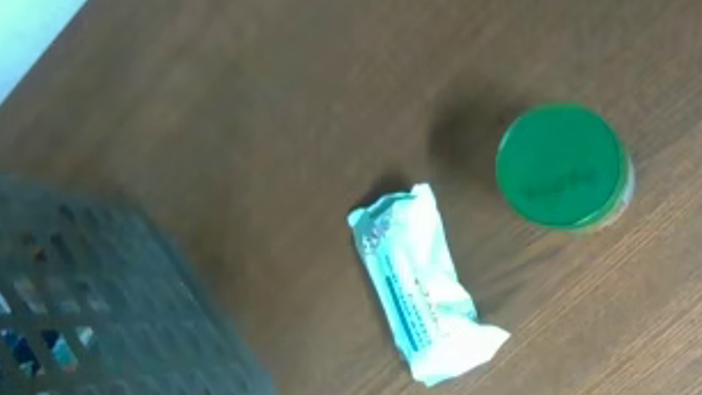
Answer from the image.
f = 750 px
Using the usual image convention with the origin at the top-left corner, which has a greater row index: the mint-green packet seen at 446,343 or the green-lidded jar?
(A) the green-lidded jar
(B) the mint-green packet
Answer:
B
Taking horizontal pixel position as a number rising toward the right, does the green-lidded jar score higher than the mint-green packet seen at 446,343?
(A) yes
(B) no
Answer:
A
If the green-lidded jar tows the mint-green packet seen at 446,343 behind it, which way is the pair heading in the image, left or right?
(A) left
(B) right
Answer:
B
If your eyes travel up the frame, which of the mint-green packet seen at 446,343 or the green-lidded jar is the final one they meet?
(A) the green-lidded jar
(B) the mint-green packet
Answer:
A
